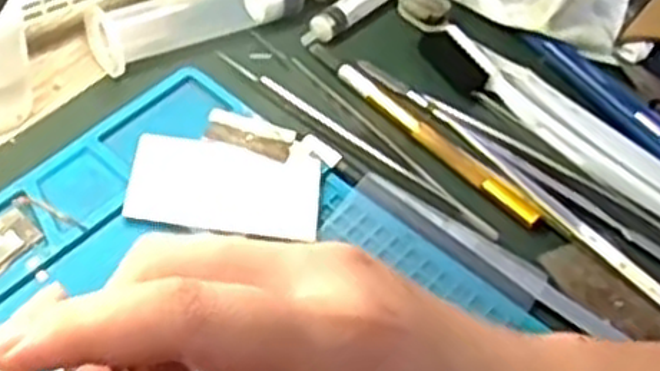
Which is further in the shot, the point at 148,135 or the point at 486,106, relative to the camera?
the point at 486,106

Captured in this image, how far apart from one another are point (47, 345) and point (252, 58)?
0.270m

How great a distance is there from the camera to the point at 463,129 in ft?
1.471

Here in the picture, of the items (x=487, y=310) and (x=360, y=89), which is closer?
(x=487, y=310)

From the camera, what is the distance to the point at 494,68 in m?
0.470

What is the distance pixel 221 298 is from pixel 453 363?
6.5cm

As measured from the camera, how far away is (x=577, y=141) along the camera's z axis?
452 mm

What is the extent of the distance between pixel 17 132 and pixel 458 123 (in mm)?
201

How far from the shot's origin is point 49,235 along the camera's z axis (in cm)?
37.4

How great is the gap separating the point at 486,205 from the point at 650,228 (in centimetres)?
6.9

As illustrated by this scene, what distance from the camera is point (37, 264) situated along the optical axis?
36.5 centimetres

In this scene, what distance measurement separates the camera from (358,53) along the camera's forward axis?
18.50 inches

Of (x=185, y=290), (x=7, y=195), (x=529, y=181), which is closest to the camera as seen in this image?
(x=185, y=290)

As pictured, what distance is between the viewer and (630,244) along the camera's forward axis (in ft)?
1.396

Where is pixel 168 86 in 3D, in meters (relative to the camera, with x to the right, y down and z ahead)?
(-0.075, -0.046, 0.437)

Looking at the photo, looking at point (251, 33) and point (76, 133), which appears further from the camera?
point (251, 33)

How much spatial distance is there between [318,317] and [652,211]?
25.3 centimetres

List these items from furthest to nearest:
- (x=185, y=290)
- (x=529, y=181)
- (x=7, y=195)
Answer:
(x=529, y=181)
(x=7, y=195)
(x=185, y=290)

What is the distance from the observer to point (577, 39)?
487 millimetres

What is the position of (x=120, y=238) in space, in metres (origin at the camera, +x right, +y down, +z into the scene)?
(-0.085, 0.022, 0.380)

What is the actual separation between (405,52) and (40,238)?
8.05 inches

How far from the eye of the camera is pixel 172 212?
0.388 meters

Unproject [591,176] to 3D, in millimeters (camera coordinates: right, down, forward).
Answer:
(114, -4, 442)
